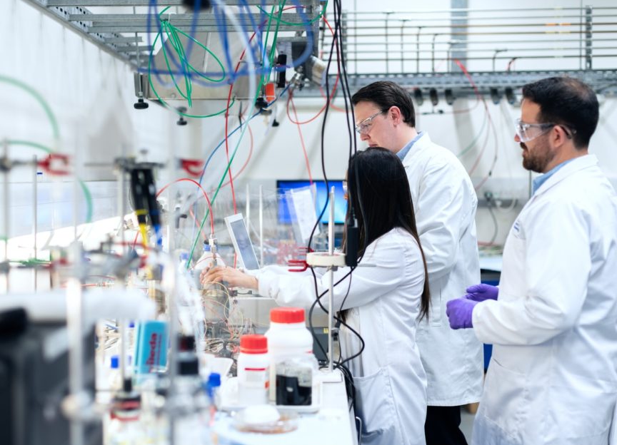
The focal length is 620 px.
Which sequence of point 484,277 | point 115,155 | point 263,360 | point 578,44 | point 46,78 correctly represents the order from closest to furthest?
point 115,155 → point 263,360 → point 46,78 → point 484,277 → point 578,44

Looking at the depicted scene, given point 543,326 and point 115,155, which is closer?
point 115,155

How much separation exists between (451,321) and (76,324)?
1082 mm

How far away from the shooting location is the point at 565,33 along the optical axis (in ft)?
11.2

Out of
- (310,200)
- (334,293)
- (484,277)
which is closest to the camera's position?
(334,293)

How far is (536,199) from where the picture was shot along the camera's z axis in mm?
1425

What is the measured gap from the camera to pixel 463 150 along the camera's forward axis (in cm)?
391

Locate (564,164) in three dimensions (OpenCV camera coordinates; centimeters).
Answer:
(58, -13, 142)

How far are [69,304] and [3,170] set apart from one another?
0.80 ft

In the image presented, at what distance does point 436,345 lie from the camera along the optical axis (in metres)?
1.85

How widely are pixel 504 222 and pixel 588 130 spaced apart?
8.48 feet

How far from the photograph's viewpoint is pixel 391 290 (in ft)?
5.03

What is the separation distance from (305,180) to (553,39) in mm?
1641

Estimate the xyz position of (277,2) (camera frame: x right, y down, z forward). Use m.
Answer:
(-0.08, -0.57, 1.61)

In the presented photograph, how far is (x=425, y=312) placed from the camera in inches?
67.0

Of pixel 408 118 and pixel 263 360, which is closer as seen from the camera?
pixel 263 360

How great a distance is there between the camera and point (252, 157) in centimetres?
402

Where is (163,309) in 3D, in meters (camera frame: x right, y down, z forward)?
(-0.34, 0.20, 1.46)

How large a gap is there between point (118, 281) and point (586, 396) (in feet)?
3.44

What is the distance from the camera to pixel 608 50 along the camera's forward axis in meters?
3.81

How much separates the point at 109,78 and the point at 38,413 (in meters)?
1.86

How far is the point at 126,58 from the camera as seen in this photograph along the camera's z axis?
2.40 metres
